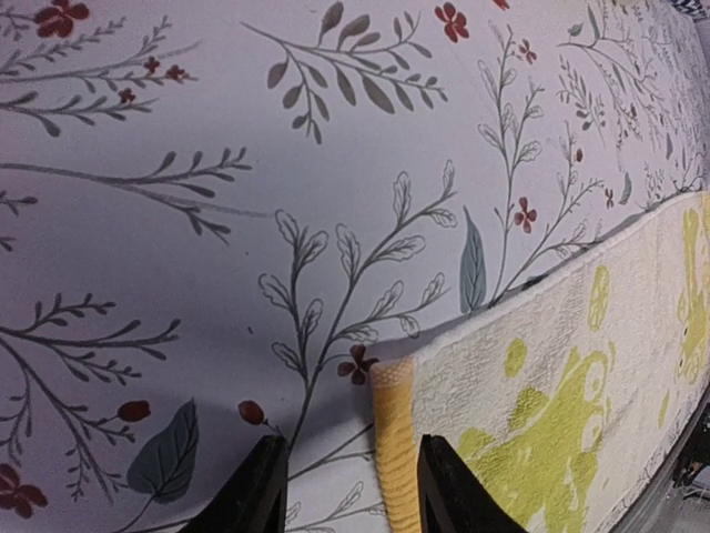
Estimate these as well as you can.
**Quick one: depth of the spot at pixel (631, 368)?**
Depth: 19.9 cm.

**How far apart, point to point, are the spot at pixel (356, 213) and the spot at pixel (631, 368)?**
My estimate is 22.6 cm.

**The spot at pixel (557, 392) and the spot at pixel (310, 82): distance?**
Roughly 16.4 cm.

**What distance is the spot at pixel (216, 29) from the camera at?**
I'd say 8.3 cm.

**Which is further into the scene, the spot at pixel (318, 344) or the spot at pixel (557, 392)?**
I'd go with the spot at pixel (557, 392).

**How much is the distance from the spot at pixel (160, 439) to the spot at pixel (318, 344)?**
My estimate is 5.0 cm.

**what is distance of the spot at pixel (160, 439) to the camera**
About 8.1 cm.

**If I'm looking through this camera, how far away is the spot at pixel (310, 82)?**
That's 9.6 cm.

